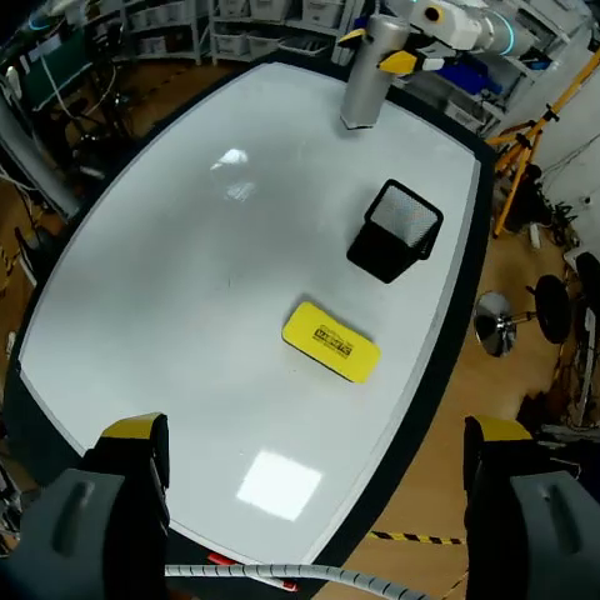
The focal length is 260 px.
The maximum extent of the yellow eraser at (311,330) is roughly 10.8 centimeters.
